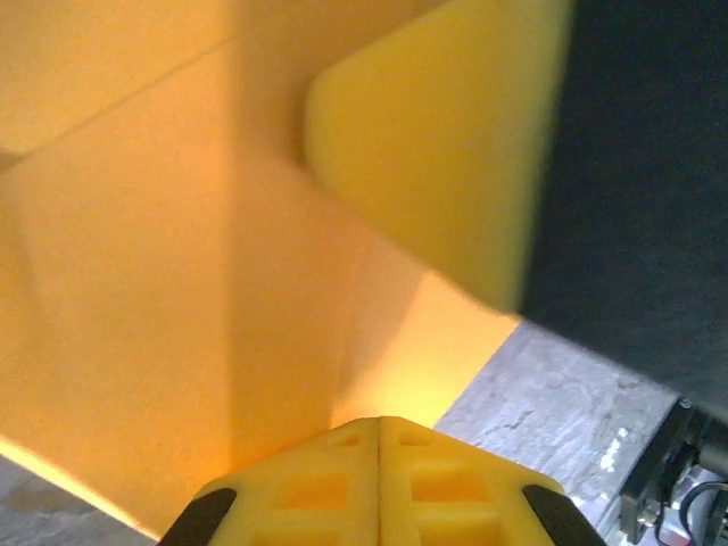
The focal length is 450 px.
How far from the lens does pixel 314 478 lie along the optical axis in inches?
2.77

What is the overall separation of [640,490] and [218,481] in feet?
0.977

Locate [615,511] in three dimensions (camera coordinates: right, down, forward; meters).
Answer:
(0.155, 0.149, 0.277)

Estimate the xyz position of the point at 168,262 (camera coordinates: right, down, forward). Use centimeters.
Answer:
(-2.8, -0.2, 6.2)

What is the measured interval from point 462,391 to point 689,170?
9.1 cm

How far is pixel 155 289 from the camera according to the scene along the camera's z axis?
6.2 cm

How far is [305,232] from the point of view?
0.245 ft

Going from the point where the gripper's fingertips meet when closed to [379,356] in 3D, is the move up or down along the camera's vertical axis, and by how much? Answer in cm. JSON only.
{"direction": "up", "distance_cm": 1.7}

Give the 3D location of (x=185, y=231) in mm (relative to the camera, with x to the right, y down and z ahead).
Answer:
(-26, -6, 62)

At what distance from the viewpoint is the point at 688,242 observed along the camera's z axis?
1.62 inches

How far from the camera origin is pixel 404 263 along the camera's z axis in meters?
0.092

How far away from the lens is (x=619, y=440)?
0.777 ft

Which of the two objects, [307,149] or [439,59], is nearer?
[439,59]

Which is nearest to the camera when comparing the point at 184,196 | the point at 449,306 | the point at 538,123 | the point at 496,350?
the point at 538,123

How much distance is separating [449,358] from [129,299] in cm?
7.6

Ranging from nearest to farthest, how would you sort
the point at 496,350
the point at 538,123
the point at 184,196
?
the point at 538,123
the point at 184,196
the point at 496,350

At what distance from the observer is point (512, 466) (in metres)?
0.068

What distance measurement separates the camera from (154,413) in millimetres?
67

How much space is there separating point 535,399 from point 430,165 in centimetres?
12.8

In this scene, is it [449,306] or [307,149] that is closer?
[307,149]

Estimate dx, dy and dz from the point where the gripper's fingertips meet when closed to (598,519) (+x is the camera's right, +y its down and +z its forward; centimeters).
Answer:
(13.1, 10.7, 16.2)

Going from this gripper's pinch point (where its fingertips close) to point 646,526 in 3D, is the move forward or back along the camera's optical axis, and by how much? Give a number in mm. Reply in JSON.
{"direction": "forward", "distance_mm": 199}

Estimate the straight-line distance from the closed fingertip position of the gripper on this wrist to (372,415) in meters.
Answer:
0.008

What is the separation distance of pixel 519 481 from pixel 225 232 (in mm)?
56

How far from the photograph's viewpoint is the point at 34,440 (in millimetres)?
57

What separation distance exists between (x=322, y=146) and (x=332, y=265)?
2.4 centimetres
